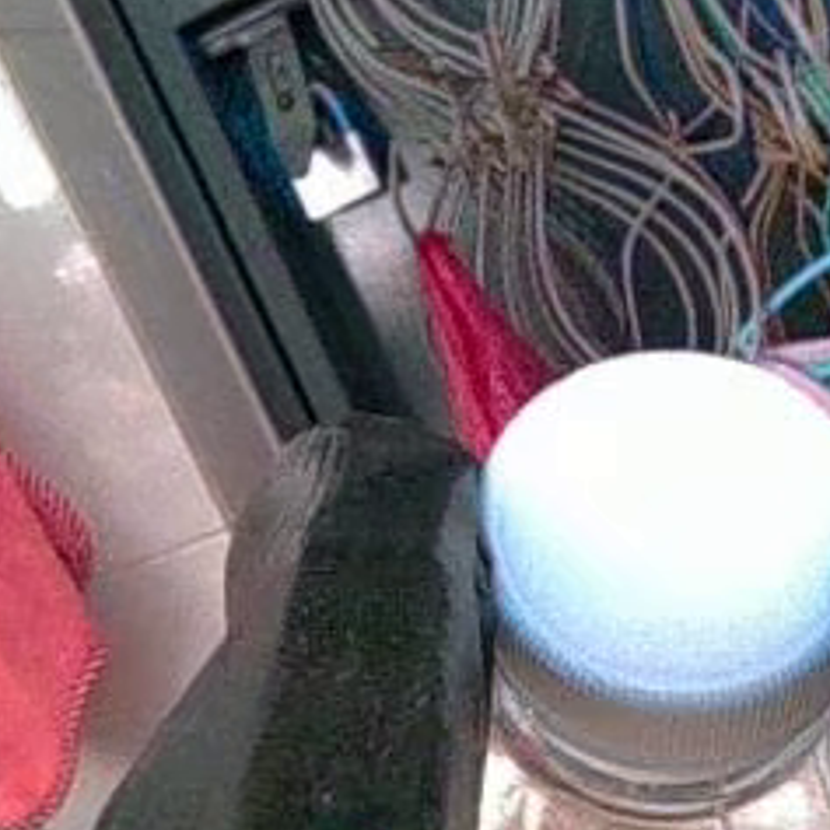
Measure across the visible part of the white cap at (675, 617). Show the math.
True size: about 2.9 cm
Endpoints: (675, 355), (675, 782)
Size in the image = 782 - 355 = 427 px
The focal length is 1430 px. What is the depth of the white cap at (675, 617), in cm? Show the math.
Depth = focal length * true size / size in the image = 1430 * 2.9 / 427 = 9.7 cm
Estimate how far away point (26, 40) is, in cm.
82.2
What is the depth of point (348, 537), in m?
0.080
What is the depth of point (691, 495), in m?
0.092
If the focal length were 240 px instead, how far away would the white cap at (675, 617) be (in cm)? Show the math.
Depth = focal length * true size / size in the image = 240 * 2.9 / 427 = 1.6 cm
